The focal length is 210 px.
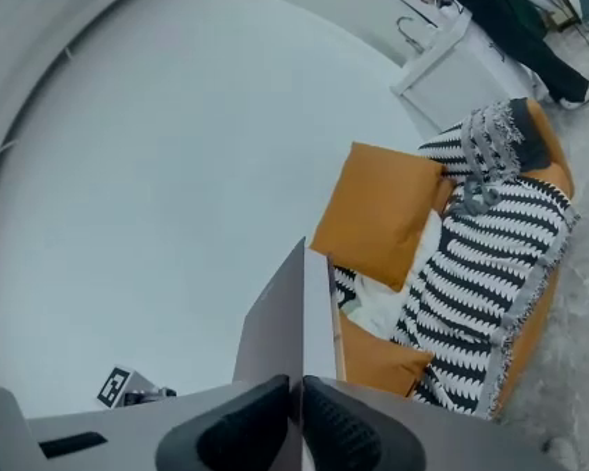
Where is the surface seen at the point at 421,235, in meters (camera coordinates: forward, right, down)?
(0.703, 0.462, -0.012)

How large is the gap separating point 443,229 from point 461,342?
430 millimetres

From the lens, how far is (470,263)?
0.508 m

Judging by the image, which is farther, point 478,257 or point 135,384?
point 478,257

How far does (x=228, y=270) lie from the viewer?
2.829ft

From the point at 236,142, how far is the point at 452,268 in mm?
967

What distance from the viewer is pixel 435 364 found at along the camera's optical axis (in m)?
0.413

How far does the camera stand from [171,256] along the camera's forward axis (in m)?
0.827

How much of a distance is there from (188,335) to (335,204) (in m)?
0.855

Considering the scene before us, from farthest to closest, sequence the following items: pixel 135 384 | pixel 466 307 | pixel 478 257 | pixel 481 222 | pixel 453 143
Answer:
pixel 453 143
pixel 481 222
pixel 478 257
pixel 466 307
pixel 135 384

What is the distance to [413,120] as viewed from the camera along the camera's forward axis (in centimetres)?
107.8

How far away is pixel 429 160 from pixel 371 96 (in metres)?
0.584

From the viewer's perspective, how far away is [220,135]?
35.31 inches

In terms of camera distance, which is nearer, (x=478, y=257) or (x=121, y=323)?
(x=478, y=257)

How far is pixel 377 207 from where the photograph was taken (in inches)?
29.66

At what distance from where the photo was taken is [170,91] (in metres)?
0.873

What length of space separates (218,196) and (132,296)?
1.950 feet

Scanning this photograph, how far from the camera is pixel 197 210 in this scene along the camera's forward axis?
0.860 m

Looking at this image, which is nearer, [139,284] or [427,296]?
[427,296]

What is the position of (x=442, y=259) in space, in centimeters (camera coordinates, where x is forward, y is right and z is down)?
(61.8, 49.7, 6.5)

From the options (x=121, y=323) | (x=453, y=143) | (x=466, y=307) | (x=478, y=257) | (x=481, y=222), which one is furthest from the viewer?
(x=121, y=323)

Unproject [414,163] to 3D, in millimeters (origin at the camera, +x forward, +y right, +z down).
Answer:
(737, 453, -288)

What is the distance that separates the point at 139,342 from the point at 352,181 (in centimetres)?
118.9
